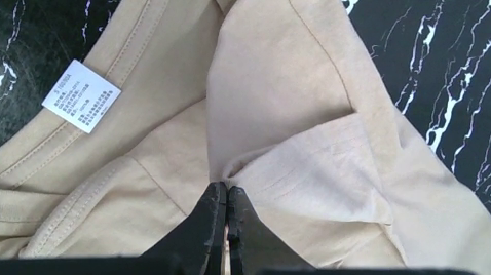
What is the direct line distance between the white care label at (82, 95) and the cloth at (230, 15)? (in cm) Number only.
9.6
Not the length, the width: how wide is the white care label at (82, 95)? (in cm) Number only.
3.0
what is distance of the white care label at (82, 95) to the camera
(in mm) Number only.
225
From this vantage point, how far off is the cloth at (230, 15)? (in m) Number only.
0.232
